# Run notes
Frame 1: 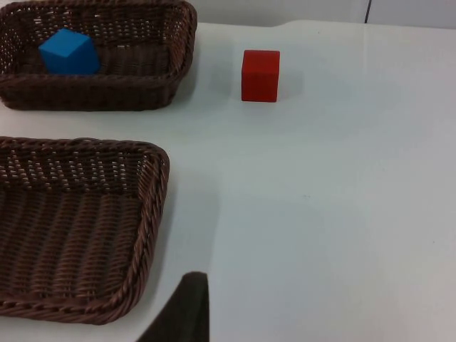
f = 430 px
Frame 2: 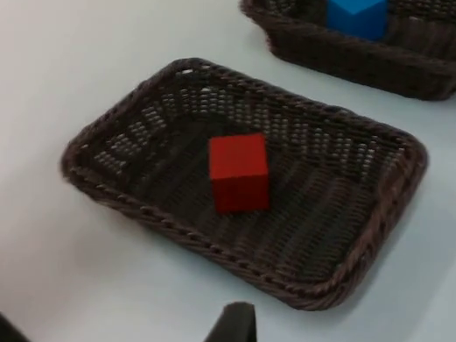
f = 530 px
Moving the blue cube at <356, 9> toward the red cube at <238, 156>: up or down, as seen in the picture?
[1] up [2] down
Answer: 2
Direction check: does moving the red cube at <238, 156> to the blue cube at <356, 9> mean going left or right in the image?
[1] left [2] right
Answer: 2
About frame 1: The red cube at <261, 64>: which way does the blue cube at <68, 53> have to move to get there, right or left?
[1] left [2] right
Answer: 2
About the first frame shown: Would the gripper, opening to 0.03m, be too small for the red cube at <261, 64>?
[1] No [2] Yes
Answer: 2
